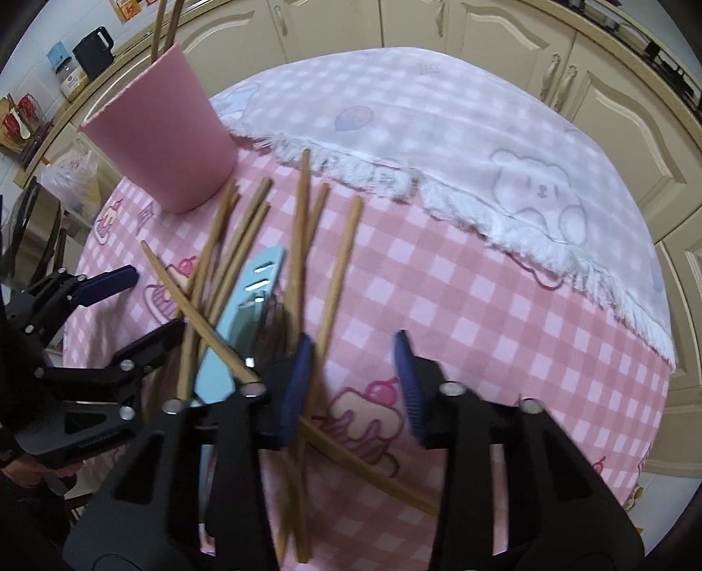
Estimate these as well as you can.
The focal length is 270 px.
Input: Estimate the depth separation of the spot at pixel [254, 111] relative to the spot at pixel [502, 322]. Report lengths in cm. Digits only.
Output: 8.3
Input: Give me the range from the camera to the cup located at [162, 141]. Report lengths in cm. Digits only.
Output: 11.8
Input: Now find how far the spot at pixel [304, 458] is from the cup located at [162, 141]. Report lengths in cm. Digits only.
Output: 19.2
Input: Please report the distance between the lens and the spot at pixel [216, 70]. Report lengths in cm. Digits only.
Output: 69.7
